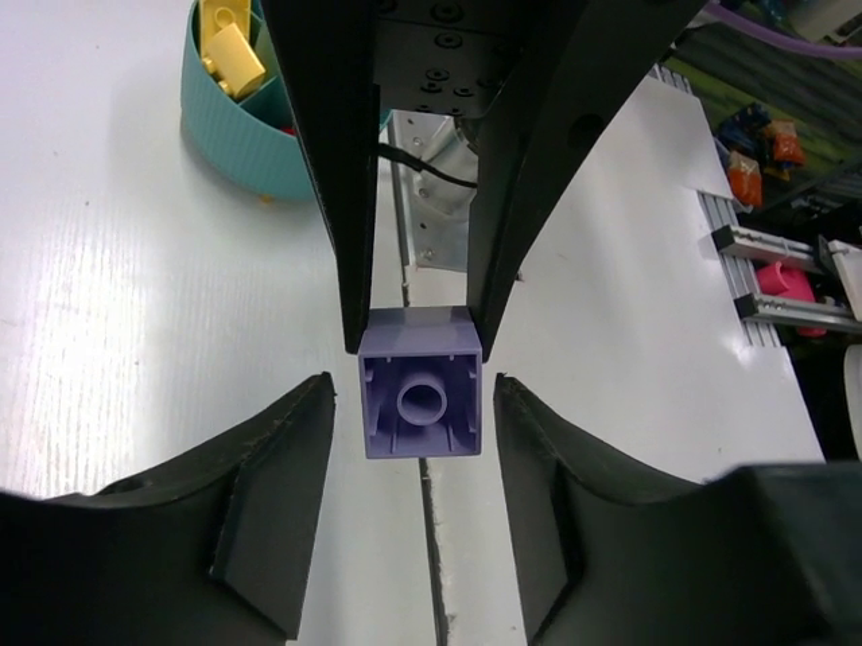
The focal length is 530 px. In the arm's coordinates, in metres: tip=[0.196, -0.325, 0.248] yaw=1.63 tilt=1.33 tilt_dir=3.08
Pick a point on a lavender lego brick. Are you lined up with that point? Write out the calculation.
Lavender lego brick: pixel (420, 353)
Going straight down, the gripper lands at: (412, 389)
Error right in the image ≈ -0.004 m
Error up in the image ≈ 0.004 m
Image right, in the arm's axes = (cos(yaw), sin(yaw)) = (cos(1.63), sin(1.63)) = (-0.059, 0.998)
Image up, in the arm's axes = (-sin(yaw), cos(yaw)) = (-0.998, -0.059)
Move = error right × image right + error up × image up = -0.004 × (-0.059, 0.998) + 0.004 × (-0.998, -0.059) = (-0.004, -0.004) m
New position = tip + move = (0.196, -0.325) + (-0.004, -0.004) = (0.192, -0.329) m
Distance to move = √((-0.004)² + (-0.004)²) = 0.006 m
Lined up (within 0.02 m)? 0.006 < 0.02, so yes
